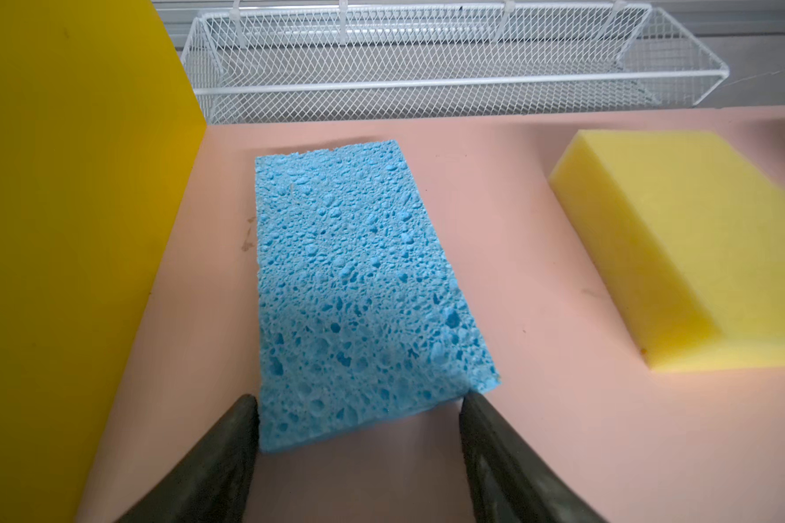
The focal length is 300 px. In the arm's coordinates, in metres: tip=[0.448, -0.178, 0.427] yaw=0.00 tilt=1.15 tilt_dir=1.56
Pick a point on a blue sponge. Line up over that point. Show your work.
Blue sponge: pixel (374, 349)
Going straight down, the gripper lands at: (360, 414)
Gap right in the image ≈ 0.005 m
Gap up in the image ≈ 0.016 m
Image right, in the arm's axes = (cos(yaw), sin(yaw)) = (cos(0.00), sin(0.00)) = (1.000, 0.000)
Image up, in the arm's axes = (-sin(yaw), cos(yaw)) = (0.000, 1.000)
Move = gap right * image right + gap up * image up = 0.005 * (1.000, 0.000) + 0.016 * (0.000, 1.000) = (0.005, 0.016) m
Target = tip + move = (0.448, -0.178) + (0.005, 0.016) = (0.453, -0.162) m
Distance to move = sqrt(0.005^2 + 0.016^2) = 0.017 m
Lined up to begin with (within 0.02 m)? 0.017 < 0.02, so yes
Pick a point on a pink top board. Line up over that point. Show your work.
Pink top board: pixel (665, 446)
Going straight down, the gripper lands at: (360, 414)
Gap right in the image ≈ 0.099 m
Gap up in the image ≈ -0.008 m
Image right, in the arm's axes = (cos(yaw), sin(yaw)) = (cos(0.00), sin(0.00)) = (1.000, 0.000)
Image up, in the arm's axes = (-sin(yaw), cos(yaw)) = (0.000, 1.000)
Move = gap right * image right + gap up * image up = 0.099 * (1.000, 0.000) + (-0.008) * (0.000, 1.000) = (0.099, -0.008) m
Target = tip + move = (0.448, -0.178) + (0.099, -0.008) = (0.547, -0.186) m
Distance to move = sqrt(0.099^2 + (-0.008)^2) = 0.099 m
Lined up to begin with (within 0.02 m)? 0.099 >= 0.02, so no
